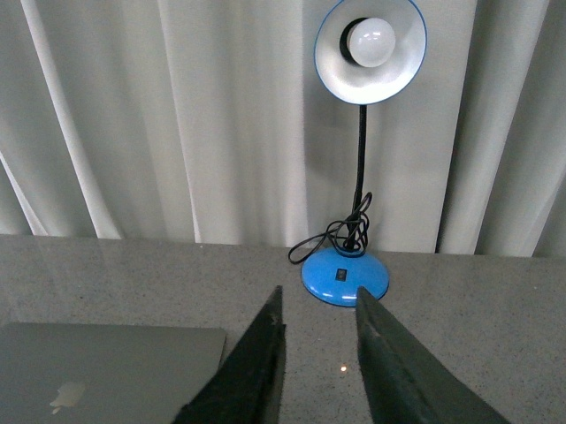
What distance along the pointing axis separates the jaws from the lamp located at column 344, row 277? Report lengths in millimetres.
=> approximately 327 mm
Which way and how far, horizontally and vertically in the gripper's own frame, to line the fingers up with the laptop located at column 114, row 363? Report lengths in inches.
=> left by 8 in; down by 11 in
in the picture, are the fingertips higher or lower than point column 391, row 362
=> higher
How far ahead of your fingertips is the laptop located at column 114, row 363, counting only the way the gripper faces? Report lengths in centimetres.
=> approximately 19 cm
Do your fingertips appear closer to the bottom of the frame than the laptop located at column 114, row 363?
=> no
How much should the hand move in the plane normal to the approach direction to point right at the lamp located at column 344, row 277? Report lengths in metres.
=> right by 0.08 m; down by 0.27 m
